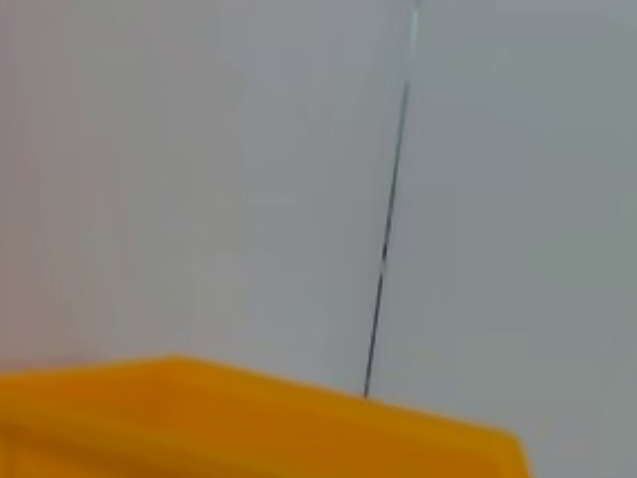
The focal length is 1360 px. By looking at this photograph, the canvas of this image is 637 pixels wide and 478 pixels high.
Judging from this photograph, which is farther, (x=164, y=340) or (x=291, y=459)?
(x=164, y=340)

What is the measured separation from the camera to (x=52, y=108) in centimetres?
61.3

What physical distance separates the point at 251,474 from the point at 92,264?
0.215 metres

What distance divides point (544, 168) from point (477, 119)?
0.057 m

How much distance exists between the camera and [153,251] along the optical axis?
27.26 inches

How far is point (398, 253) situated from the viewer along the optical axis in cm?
92.8

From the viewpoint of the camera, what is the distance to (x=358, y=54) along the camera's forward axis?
2.829 feet

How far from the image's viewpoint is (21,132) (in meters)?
0.597

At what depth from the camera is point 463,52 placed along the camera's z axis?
90.8 centimetres

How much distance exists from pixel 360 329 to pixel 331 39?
0.676 ft

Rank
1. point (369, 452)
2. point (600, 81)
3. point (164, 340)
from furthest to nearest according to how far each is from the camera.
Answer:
point (600, 81), point (164, 340), point (369, 452)

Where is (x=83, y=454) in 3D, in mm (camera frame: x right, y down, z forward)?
(-86, 80, 510)

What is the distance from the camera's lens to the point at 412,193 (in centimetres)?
92.4

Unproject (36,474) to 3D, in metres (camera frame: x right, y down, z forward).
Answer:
(-0.106, 0.090, 0.525)

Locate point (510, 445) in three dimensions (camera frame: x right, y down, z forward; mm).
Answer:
(79, 85, 554)

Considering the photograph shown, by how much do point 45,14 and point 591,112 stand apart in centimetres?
40.2

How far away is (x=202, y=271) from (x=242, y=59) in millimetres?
116

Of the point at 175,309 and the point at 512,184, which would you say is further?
the point at 512,184

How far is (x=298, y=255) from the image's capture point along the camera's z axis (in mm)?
827

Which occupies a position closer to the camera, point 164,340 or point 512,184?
point 164,340

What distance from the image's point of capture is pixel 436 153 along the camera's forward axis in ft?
3.006

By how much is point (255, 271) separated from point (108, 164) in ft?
0.515

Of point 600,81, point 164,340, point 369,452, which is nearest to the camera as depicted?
point 369,452
